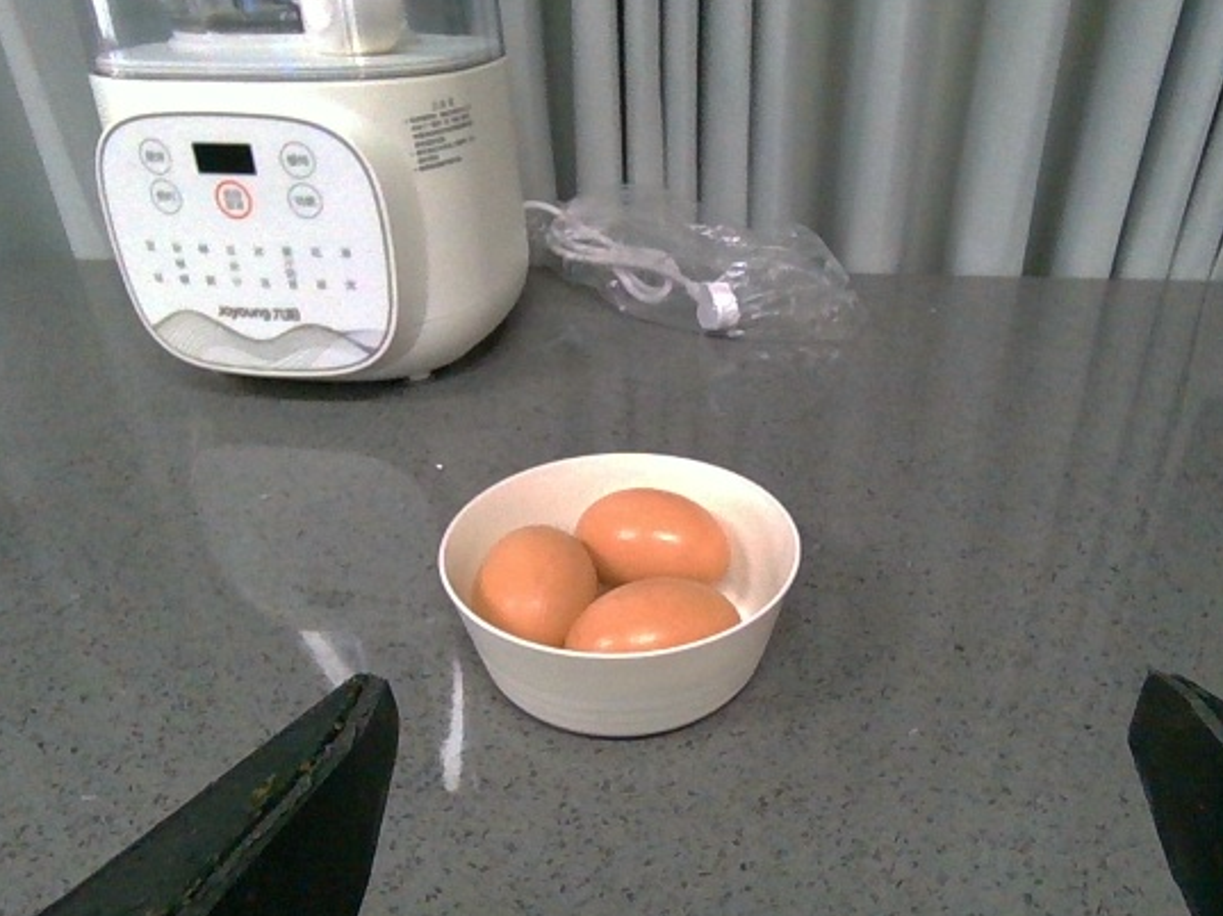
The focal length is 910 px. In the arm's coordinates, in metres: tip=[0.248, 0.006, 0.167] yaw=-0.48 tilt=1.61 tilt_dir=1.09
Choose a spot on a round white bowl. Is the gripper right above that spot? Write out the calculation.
Round white bowl: at (620, 673)
Going straight down, the gripper lands: below the picture
Offset right in the picture ≈ -0.025 m
Offset up in the picture ≈ 0.128 m
Picture right, in the arm's axes = (cos(yaw), sin(yaw)) = (cos(-0.48), sin(-0.48)) = (0.887, -0.462)
Picture up, in the arm's axes = (-sin(yaw), cos(yaw)) = (0.462, 0.887)
Move = offset right · picture right + offset up · picture up = -0.025 · (0.887, -0.462) + 0.128 · (0.462, 0.887) = (0.037, 0.125) m
Goal = tip + move = (0.248, 0.006) + (0.037, 0.125) = (0.285, 0.131) m
Distance to move = √(0.037² + 0.125²) = 0.130 m
Lined up (within 0.02 m)? 0.130 ≥ 0.02, so no
